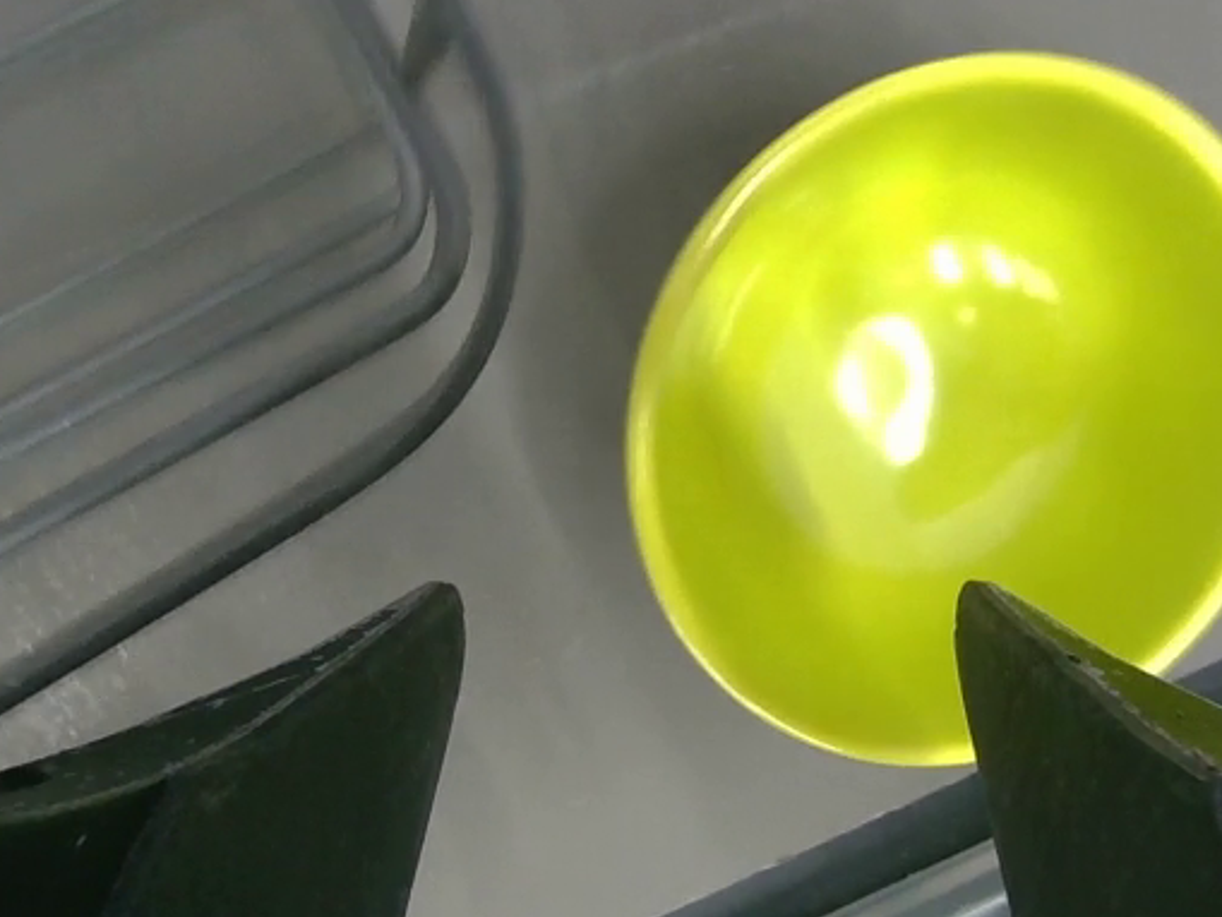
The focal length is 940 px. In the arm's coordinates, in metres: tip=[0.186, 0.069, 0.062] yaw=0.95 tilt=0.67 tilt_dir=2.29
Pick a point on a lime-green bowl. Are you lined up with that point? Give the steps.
Lime-green bowl: pixel (980, 332)
Spot straight below the gripper: (708, 601)
Error right in the image ~ 0.059 m
Error up in the image ~ 0.040 m
Image right, in the arm's axes = (cos(yaw), sin(yaw)) = (cos(0.95), sin(0.95)) = (0.582, 0.813)
Image up, in the arm's axes = (-sin(yaw), cos(yaw)) = (-0.813, 0.582)
Move = error right * image right + error up * image up = 0.059 * (0.582, 0.813) + 0.040 * (-0.813, 0.582) = (0.002, 0.071) m
New position = tip + move = (0.186, 0.069) + (0.002, 0.071) = (0.188, 0.140) m
Distance to move = sqrt(0.002**2 + 0.071**2) = 0.071 m
Lined up (within 0.02 m)? 0.071 >= 0.02, so no
